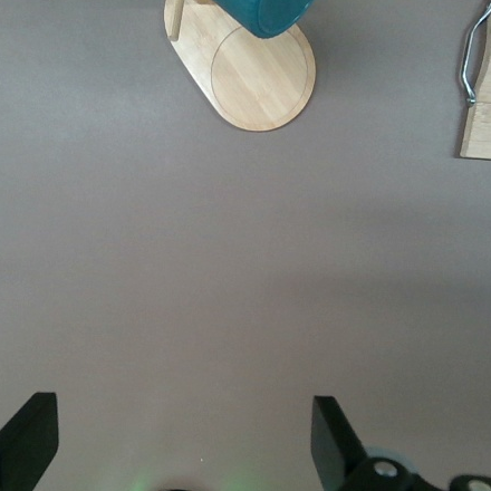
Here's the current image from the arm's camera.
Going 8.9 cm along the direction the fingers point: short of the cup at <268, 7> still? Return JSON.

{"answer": true}

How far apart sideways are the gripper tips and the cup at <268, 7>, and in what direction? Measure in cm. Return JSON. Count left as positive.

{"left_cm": -4.7}

